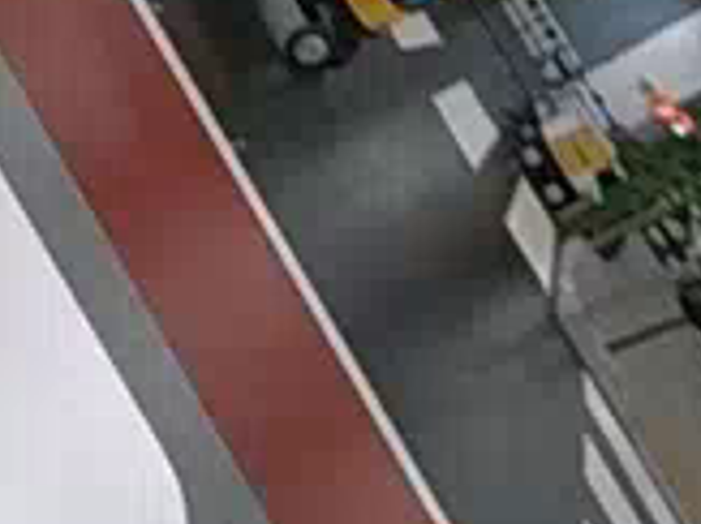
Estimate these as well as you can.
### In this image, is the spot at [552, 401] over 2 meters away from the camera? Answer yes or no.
Yes.

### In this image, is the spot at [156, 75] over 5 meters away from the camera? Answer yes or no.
No.

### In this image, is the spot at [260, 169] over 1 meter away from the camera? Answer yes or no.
Yes.

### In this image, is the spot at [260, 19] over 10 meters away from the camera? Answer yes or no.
No.

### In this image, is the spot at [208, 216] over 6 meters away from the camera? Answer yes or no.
No.

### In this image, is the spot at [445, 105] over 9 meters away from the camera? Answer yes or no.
No.

